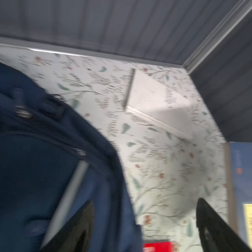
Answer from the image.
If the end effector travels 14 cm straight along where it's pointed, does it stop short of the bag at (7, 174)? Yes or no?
No.
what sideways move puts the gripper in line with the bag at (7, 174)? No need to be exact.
Left: 16 cm.
